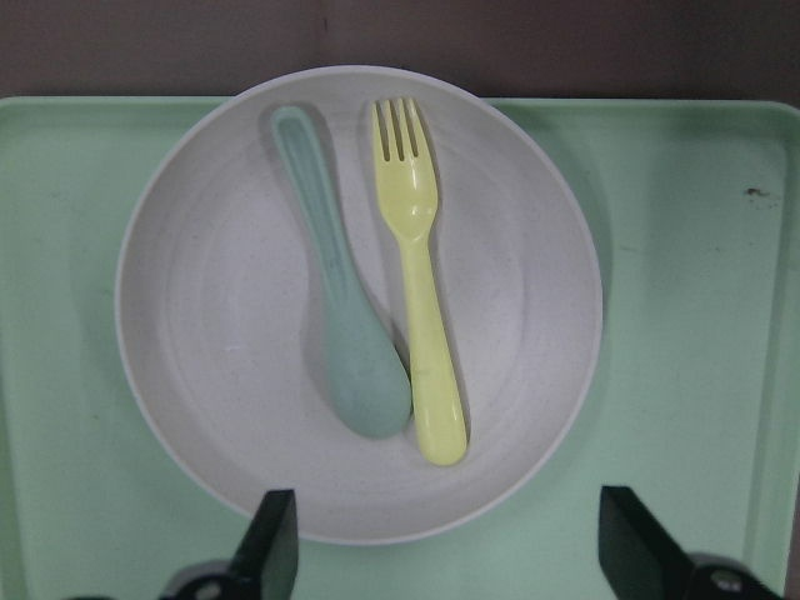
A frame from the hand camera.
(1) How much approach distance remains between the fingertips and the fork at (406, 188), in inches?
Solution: 3.5 in in the pointing direction.
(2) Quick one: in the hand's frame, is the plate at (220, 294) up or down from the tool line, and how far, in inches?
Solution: Move the gripper 2.0 in up.
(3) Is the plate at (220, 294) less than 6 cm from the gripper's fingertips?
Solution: No
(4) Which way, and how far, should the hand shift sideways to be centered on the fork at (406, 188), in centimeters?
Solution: About 1.1 cm to the left, I think.
